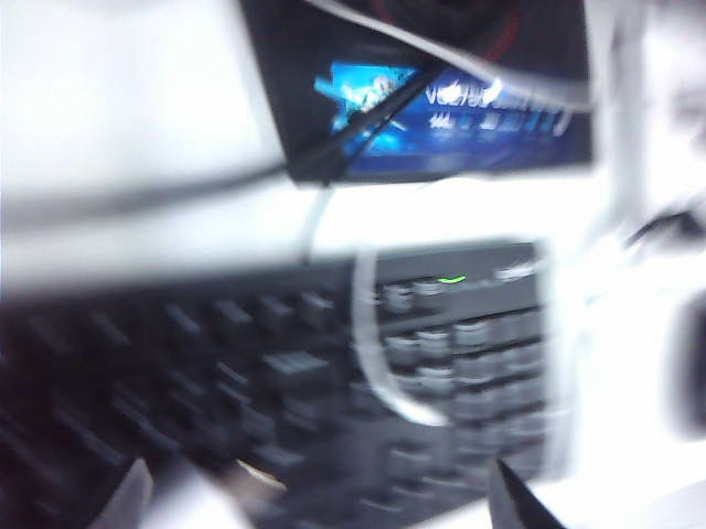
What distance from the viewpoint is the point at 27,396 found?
173 mm

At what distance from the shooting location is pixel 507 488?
9.2 cm

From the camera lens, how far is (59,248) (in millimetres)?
199

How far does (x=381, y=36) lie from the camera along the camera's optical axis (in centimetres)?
27.3

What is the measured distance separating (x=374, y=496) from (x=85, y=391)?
5.42 inches

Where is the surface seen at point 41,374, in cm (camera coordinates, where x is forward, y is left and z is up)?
(17.6, 11.2, -3.8)

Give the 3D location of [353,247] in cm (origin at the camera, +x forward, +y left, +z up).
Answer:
(26.0, 0.5, 1.0)

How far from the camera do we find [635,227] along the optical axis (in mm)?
365

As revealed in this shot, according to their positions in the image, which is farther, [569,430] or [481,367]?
[569,430]

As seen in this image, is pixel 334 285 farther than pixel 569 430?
No

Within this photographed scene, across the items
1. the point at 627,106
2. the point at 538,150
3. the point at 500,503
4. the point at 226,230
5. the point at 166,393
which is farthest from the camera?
the point at 627,106

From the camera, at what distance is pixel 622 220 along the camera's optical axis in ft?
1.223

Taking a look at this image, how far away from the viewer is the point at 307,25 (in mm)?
255

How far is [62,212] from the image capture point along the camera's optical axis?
202 millimetres

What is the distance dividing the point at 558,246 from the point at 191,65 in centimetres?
25.1

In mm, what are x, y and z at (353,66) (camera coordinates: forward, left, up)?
(265, 5, 105)

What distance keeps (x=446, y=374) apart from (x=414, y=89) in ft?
0.519

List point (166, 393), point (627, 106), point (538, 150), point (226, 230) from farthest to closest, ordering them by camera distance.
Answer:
point (627, 106) > point (538, 150) > point (226, 230) > point (166, 393)

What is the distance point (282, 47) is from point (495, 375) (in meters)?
0.208

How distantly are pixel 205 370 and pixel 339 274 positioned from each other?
73 mm

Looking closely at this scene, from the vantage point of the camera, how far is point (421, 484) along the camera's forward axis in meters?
0.254

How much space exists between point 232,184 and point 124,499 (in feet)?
0.544
